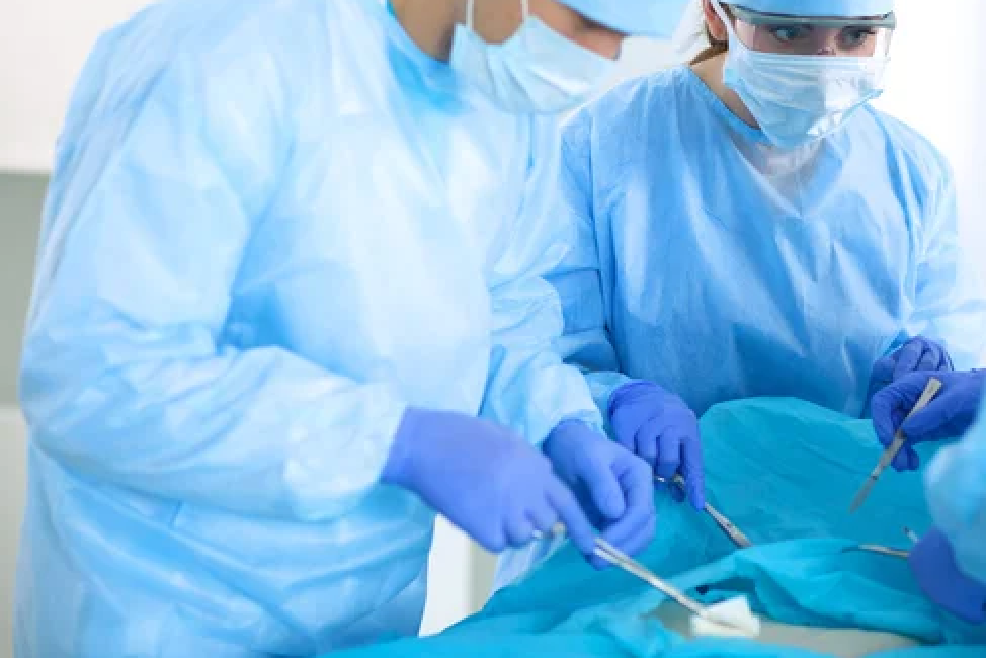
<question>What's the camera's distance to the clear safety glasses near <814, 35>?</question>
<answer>Around 1.84 meters.</answer>
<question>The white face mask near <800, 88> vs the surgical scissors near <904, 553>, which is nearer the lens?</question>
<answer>I'd say the surgical scissors.</answer>
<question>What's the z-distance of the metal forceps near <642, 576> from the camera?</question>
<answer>Roughly 1.47 meters.</answer>
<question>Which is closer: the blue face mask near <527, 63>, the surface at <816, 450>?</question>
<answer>Should be the blue face mask near <527, 63>.</answer>
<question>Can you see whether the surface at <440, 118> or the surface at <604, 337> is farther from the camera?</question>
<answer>The surface at <604, 337>, it's more distant.</answer>
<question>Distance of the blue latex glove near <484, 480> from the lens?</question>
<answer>It's roughly 1.42 meters from the lens.</answer>
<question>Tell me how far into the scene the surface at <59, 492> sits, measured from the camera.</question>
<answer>1.49 meters.</answer>
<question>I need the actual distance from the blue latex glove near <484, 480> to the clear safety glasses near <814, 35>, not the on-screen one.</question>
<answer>Looks like 0.64 meters.</answer>
